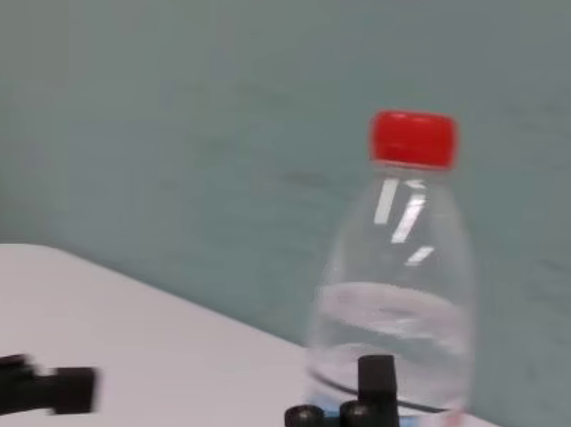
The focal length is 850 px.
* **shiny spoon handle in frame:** false
* **bottle in frame:** true
